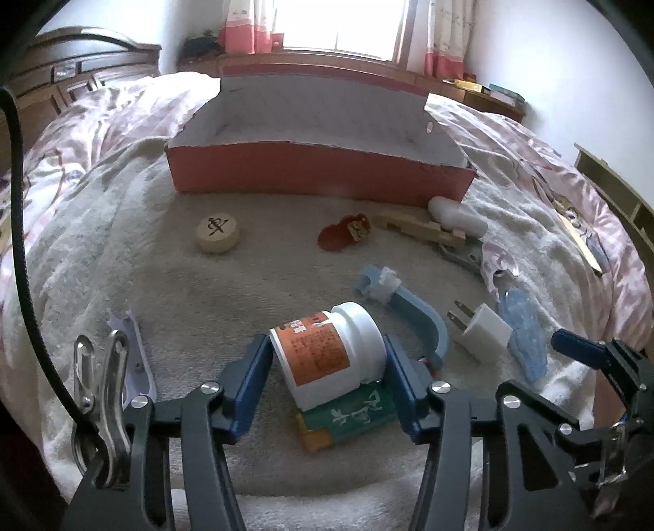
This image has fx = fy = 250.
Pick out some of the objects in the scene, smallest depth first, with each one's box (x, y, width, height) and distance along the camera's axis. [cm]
- white plastic bottle: [270, 302, 116, 109], 9.3 cm
- white power adapter: [447, 301, 65, 62], 12.6 cm
- translucent blue plastic object: [498, 288, 50, 94], 13.8 cm
- red cardboard box: [166, 65, 309, 142], 28.7 cm

